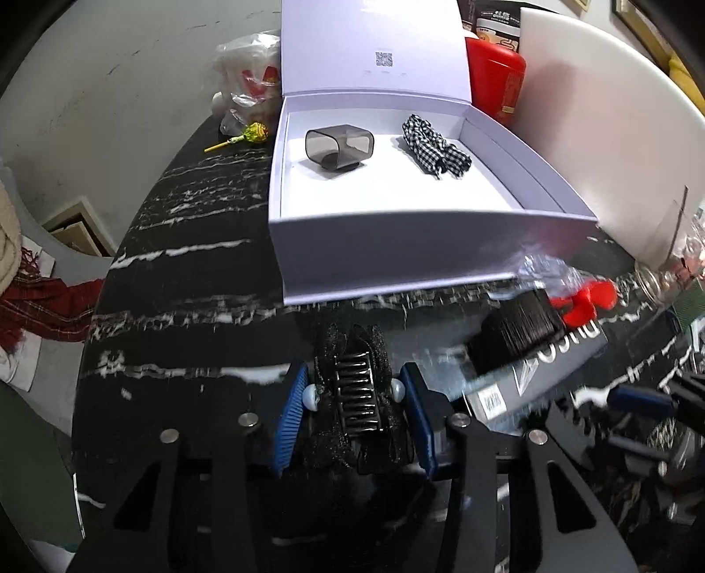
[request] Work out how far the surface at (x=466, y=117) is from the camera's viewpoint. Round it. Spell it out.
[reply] Twenty-six centimetres
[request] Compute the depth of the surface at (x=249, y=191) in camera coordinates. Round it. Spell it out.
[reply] Twenty-one centimetres
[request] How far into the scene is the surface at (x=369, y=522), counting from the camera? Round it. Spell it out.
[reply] Nine centimetres
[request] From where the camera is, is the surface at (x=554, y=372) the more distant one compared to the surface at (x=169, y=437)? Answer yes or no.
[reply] Yes
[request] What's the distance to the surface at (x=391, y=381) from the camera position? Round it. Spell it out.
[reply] Eleven centimetres
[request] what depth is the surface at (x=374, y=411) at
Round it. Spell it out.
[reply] Ten centimetres
